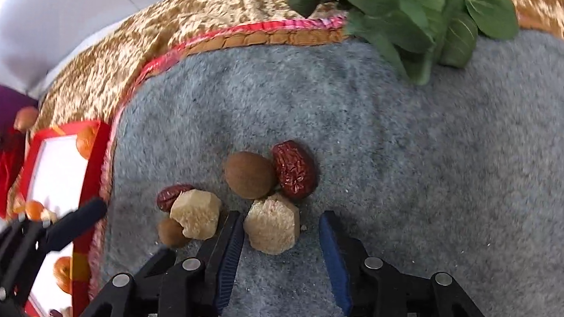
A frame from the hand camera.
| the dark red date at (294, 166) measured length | 2.9 cm. |
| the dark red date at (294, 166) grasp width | 1.9 cm. |
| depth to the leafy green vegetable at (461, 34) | 9.1 cm. |
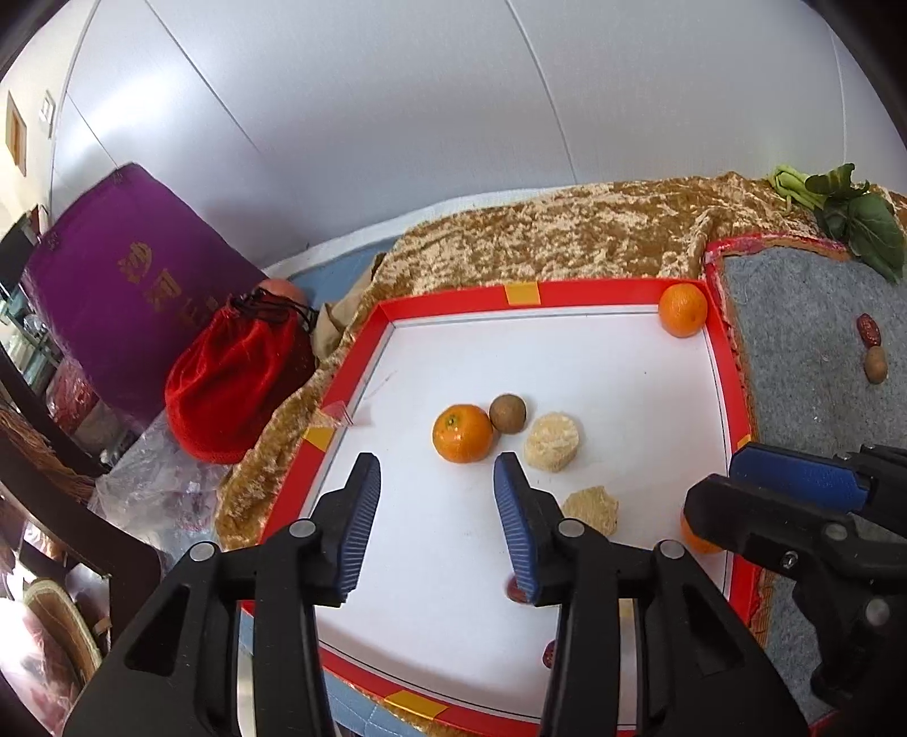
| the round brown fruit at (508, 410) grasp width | 2.1 cm. |
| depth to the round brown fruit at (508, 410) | 18.7 cm. |
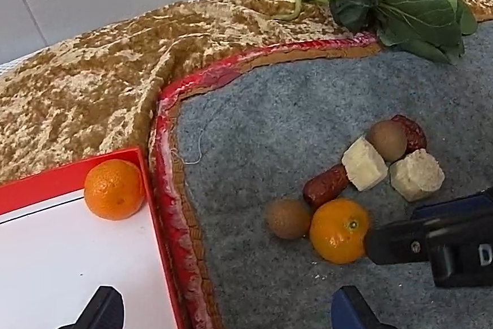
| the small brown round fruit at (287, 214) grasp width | 2.4 cm. |
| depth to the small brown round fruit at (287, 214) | 17.9 cm. |
